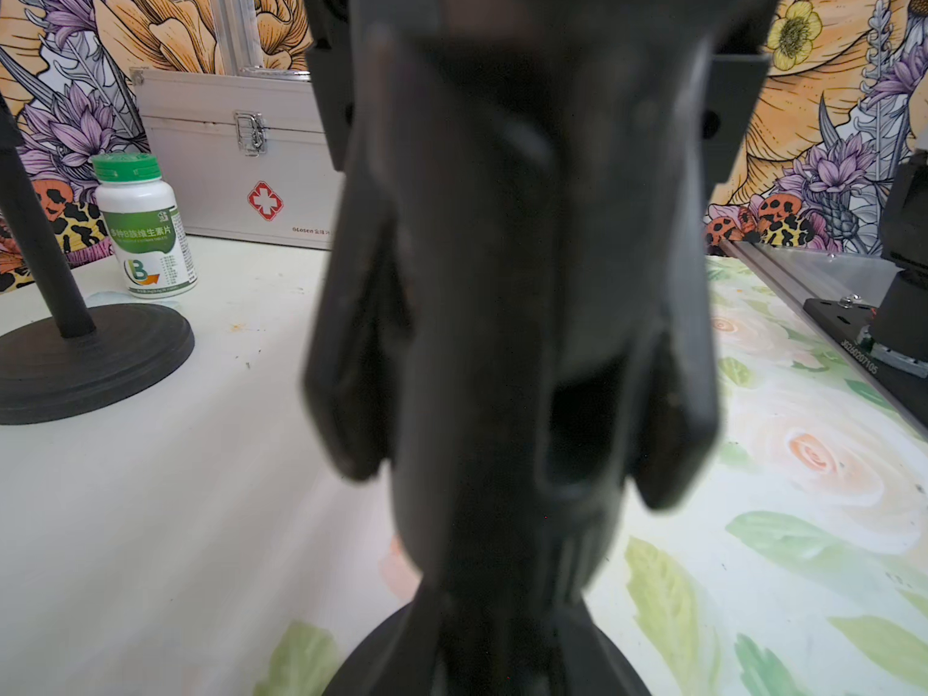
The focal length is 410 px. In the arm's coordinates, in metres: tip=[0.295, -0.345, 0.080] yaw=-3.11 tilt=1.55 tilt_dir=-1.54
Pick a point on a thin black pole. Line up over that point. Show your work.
Thin black pole: pixel (72, 326)
Going straight down, the gripper lands: below the image
Offset right in the image ≈ -0.279 m
Offset up in the image ≈ 0.176 m
Image right, in the arm's axes = (cos(yaw), sin(yaw)) = (cos(-3.11), sin(-3.11)) = (-1.000, -0.032)
Image up, in the arm's axes = (-sin(yaw), cos(yaw)) = (0.032, -1.000)
Move = offset right × image right + offset up × image up = -0.279 × (-1.000, -0.032) + 0.176 × (0.032, -1.000) = (0.285, -0.167) m
Goal = tip + move = (0.295, -0.345) + (0.285, -0.167) = (0.580, -0.512) m
Length of the move = √(0.285² + (-0.167)²) = 0.330 m
Already lined up (within 0.02 m)? 0.330 ≥ 0.02, so no
